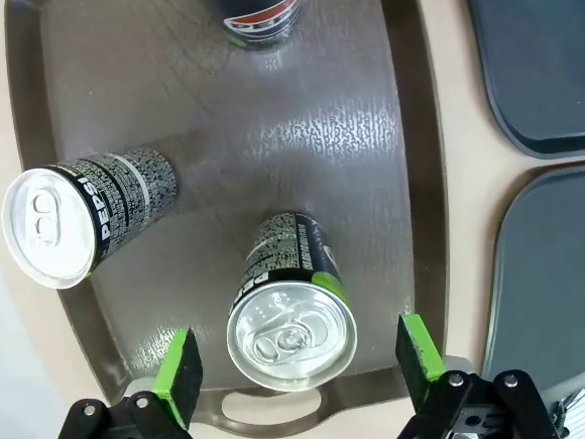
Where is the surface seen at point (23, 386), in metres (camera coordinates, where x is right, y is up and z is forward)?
(-0.309, -0.194, 0.309)

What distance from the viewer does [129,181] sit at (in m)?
0.17

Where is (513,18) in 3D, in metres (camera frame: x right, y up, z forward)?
(0.169, 0.152, 0.212)

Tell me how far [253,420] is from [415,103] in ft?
0.96

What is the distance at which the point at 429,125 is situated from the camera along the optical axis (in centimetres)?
21.8

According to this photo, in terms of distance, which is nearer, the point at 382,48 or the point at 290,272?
the point at 290,272

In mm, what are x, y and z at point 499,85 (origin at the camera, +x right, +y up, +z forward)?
(153, 98, 227)

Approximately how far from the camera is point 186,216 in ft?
0.81

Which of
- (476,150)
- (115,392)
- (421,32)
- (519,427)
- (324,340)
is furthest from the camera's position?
(115,392)

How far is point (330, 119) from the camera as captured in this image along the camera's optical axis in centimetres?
23.2

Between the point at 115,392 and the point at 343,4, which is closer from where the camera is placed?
the point at 343,4

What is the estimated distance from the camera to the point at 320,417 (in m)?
0.27

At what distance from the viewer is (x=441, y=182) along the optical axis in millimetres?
222

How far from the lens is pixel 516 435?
7.1 centimetres

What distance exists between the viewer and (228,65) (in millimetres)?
221

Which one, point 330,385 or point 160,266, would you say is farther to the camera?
point 330,385

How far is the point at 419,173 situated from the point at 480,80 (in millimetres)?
86

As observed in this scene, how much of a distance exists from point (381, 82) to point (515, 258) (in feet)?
0.59

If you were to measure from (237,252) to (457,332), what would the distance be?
19.7 cm

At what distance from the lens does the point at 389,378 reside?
0.929ft

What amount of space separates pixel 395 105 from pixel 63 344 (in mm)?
351

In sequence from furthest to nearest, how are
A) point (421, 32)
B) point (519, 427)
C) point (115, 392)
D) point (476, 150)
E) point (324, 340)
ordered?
point (115, 392) → point (476, 150) → point (421, 32) → point (324, 340) → point (519, 427)

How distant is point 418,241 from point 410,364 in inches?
5.96
